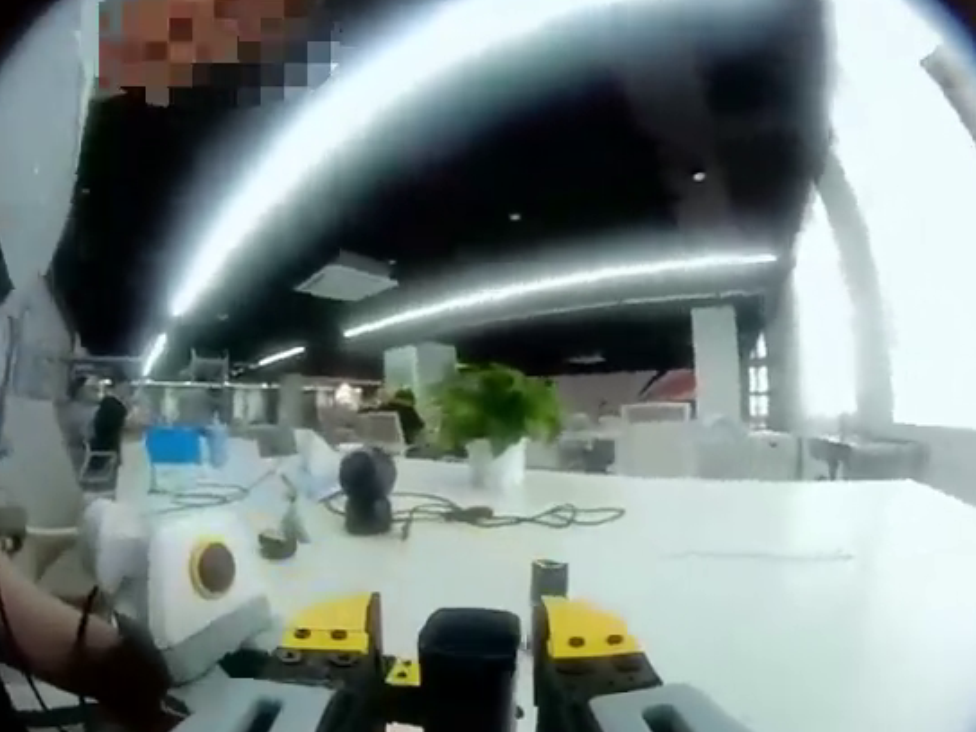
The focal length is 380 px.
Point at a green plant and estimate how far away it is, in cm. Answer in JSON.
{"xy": [500, 405], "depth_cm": 86.3}
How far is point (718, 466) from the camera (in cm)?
121.6
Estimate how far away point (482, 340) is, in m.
5.210
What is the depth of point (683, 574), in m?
0.367
